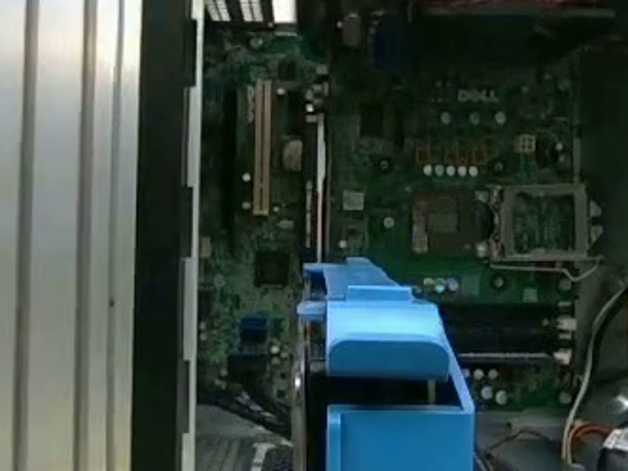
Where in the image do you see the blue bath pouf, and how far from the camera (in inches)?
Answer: I can't answer that: there isn't a blue bath pouf in the photo.
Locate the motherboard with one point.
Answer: 470,169
